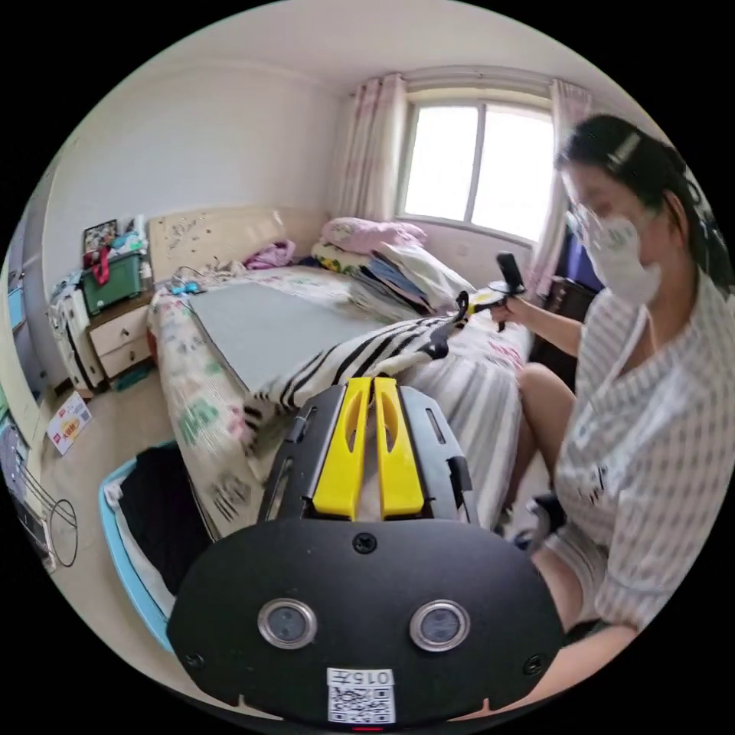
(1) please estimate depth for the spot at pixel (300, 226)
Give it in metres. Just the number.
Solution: 2.527
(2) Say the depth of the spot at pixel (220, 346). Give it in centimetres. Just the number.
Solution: 67.1
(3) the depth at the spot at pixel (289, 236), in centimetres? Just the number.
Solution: 245.4
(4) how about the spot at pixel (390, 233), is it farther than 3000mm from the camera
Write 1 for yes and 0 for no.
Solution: 0
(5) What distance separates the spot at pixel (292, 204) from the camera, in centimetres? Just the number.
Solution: 229.6
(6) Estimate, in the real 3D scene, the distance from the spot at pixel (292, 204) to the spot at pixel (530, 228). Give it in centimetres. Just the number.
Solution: 299.1
